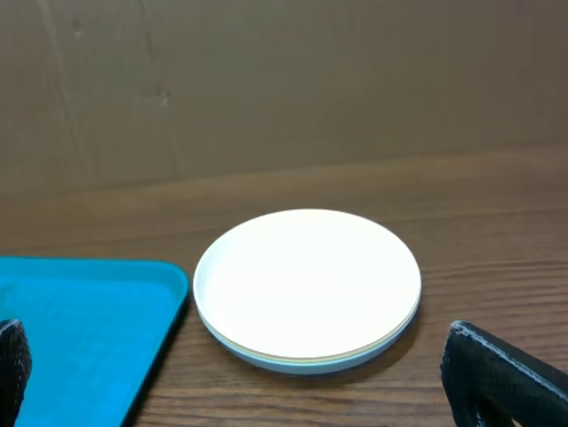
[request] What's the approach-axis offset to the white plate near (x=307, y=280) from the fingertips? Round it. Don't use digits.
[reply] Twenty-four centimetres
[request] In this picture, the white plate near (x=307, y=280) is left of the gripper or right?
[reply] Right
